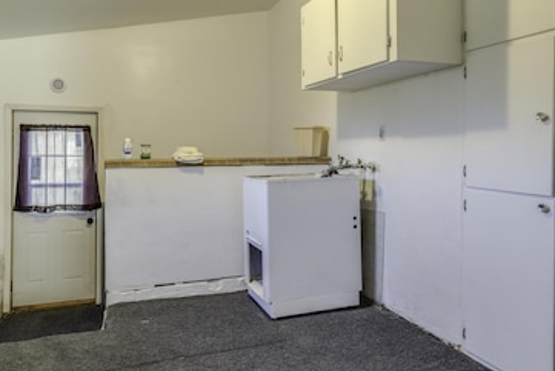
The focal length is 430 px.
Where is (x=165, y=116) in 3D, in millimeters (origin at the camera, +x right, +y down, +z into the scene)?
(-1292, -793, 4780)

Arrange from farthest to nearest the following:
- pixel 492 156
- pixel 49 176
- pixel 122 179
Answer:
pixel 49 176, pixel 122 179, pixel 492 156

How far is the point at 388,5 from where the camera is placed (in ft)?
7.57

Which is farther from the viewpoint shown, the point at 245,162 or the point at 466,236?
the point at 245,162

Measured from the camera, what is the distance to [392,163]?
310 centimetres

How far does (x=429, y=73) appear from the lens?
2677 mm

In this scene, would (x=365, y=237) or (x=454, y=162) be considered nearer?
(x=454, y=162)

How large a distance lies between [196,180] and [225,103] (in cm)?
177

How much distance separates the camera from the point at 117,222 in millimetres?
3304

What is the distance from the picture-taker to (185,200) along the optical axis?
3.46m

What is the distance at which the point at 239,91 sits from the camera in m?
5.03

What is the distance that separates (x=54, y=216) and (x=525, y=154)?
4.38 m

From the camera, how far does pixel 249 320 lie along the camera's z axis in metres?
3.00

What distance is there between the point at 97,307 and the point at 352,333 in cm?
316

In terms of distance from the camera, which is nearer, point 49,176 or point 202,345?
point 202,345

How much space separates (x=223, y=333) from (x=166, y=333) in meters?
0.37

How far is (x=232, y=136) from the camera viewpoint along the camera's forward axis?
505cm

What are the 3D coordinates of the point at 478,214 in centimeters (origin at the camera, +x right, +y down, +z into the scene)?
(108, 15, 244)

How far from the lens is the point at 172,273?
3467 mm

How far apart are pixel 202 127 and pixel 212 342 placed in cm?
283

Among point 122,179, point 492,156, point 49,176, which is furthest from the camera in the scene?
point 49,176

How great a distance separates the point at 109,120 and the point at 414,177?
3300mm

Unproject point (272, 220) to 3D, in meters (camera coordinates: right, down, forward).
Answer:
(-0.04, 0.23, 2.96)
